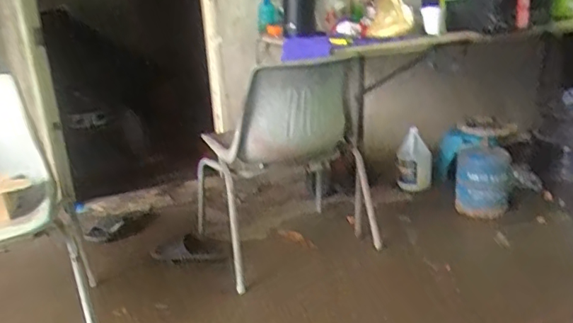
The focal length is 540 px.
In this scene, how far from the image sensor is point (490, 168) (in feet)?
6.858

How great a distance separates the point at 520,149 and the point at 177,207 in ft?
5.240

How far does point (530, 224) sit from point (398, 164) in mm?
579

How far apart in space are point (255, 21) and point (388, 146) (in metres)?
0.755

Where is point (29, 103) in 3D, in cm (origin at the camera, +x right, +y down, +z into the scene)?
(-87.9, -19.9, 185.6)

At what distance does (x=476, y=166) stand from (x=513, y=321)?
70.7 cm

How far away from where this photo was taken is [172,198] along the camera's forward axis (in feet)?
7.709

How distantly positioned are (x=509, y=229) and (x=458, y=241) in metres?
0.206

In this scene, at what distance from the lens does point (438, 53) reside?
1.884 meters

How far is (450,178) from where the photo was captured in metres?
2.292

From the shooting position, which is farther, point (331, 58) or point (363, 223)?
point (363, 223)

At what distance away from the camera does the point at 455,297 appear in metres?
1.623

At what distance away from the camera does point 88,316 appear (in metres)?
1.443

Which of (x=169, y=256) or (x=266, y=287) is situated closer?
(x=266, y=287)

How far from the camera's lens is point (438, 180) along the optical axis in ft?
7.683

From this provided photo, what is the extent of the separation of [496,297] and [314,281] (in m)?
0.570

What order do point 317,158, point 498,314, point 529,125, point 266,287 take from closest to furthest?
point 498,314, point 266,287, point 317,158, point 529,125

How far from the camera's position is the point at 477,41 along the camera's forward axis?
1.828 metres

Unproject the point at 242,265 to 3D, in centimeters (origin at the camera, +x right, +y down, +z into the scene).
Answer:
(-15.0, 35.2, 184.5)

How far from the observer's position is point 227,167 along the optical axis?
1.739 meters

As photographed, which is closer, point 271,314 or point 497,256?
point 271,314

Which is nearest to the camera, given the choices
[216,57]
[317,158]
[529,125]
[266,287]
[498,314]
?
[498,314]

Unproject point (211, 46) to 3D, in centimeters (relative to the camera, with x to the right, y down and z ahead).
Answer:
(-29.4, -45.3, 213.9)
